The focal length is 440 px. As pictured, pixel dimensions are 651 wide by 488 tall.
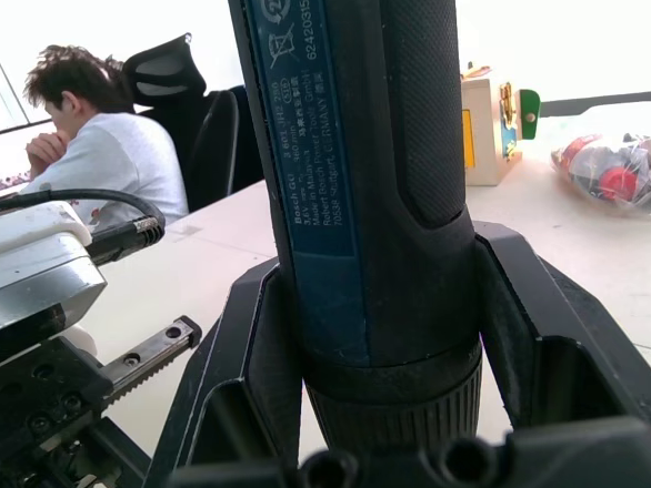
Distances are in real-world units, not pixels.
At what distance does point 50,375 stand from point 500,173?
1.632 feet

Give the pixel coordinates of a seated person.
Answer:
[104,144]

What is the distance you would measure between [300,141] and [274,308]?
0.030m

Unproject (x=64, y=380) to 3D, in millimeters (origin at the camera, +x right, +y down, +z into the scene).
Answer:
(-70, 37, 119)

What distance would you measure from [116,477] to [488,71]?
52.0 centimetres

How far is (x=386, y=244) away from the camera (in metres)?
0.068

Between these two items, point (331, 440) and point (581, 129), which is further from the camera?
point (581, 129)

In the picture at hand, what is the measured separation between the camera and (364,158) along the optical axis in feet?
0.207

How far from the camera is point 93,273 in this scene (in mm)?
128

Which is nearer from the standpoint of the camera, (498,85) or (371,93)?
(371,93)

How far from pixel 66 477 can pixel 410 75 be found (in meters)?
0.145

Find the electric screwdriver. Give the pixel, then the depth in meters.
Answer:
(359, 176), 0.064 meters

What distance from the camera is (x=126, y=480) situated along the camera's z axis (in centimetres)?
13.0

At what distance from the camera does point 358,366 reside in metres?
0.076

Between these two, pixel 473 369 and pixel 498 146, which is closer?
pixel 473 369

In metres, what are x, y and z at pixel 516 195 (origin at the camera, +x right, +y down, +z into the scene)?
(0.196, -0.050, 0.441)

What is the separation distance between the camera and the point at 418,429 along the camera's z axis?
79 mm

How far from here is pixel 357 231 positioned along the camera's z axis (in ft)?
0.220

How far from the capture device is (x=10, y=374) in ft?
0.392
